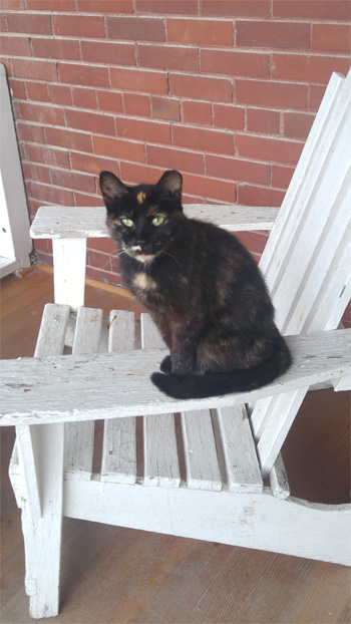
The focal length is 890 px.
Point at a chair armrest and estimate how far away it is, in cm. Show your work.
Location: (98, 228)
Opposite edges: (32, 224), (277, 212)
Span in pixels = √((277 - 32)² + (224 - 212)²) = 245 px
Actual span ≈ 53.3 cm
Distance = focal length × actual span / span in pixels = 890 × 53.3 / 245 = 193.6 cm
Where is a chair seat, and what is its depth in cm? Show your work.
Location: (146, 434)
Opposite edges: (40, 328), (261, 491)
Span in pixels = √((261 - 40)² + (491 - 328)²) = 275 px
Actual span ≈ 53.4 cm
Distance = focal length × actual span / span in pixels = 890 × 53.4 / 275 = 172.8 cm
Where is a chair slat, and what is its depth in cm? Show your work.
Location: (119, 426)
Opposite edges: (119, 483), (121, 310)
Span in pixels = √((121 - 119)² + (483 - 310)²) = 173 px
Actual span ≈ 33.0 cm
Distance = focal length × actual span / span in pixels = 890 × 33.0 / 173 = 169.8 cm
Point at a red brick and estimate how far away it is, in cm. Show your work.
Location: (273, 34)
Opposite edges: (237, 32), (309, 36)
Span in pixels = √((309 - 237)² + (36 - 32)²) = 72 px
Actual span ≈ 16.8 cm
Distance = focal length × actual span / span in pixels = 890 × 16.8 / 72 = 207.7 cm
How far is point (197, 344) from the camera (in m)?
1.637
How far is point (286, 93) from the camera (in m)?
2.120
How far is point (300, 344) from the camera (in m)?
1.574
